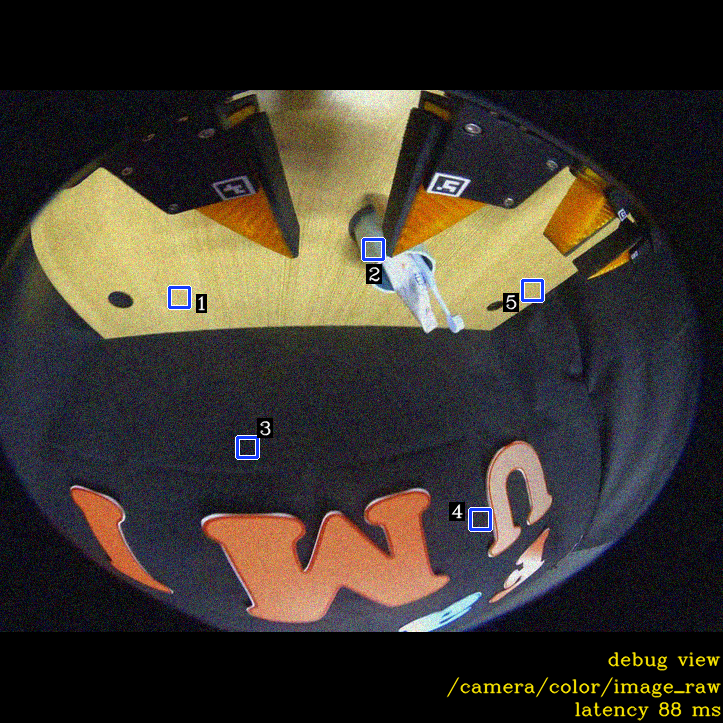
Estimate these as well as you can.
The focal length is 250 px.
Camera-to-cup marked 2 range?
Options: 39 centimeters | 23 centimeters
23 centimeters
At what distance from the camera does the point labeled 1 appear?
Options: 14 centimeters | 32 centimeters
32 centimeters
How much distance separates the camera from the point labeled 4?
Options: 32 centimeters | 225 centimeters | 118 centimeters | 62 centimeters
32 centimeters
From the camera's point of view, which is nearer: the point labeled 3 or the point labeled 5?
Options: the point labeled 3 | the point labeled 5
the point labeled 3
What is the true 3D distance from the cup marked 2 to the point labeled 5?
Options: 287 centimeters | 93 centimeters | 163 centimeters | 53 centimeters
53 centimeters
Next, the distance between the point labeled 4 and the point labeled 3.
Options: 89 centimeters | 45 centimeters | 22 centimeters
45 centimeters
